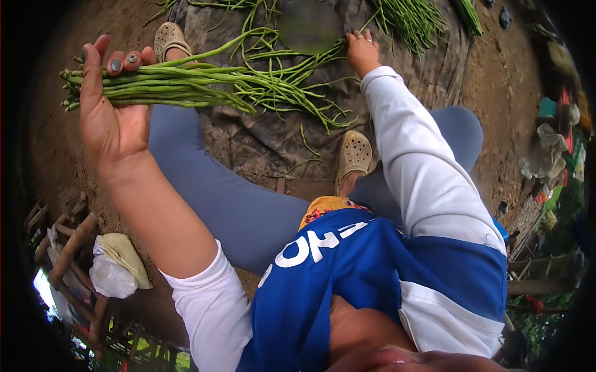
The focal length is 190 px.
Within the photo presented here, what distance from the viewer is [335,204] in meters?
0.39

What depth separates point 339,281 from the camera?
188mm

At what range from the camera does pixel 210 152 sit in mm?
557

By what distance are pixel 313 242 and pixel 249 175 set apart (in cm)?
41.4

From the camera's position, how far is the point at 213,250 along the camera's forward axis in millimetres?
232

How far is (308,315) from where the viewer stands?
0.524 feet

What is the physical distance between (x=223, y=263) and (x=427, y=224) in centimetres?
27.5

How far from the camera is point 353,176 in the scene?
57.3 cm

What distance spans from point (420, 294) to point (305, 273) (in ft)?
0.43

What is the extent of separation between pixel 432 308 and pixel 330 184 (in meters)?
0.58

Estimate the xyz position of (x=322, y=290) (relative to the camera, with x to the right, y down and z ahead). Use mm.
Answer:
(14, 115, 182)

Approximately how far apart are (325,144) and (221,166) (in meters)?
0.39

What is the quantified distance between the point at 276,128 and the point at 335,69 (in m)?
0.26

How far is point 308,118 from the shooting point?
566 millimetres

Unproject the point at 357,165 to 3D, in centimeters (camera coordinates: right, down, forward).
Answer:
(14.9, -5.7, 56.6)

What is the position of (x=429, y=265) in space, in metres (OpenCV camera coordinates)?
(0.109, 0.074, 0.135)

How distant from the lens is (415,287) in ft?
0.41

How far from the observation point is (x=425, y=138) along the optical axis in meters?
0.21
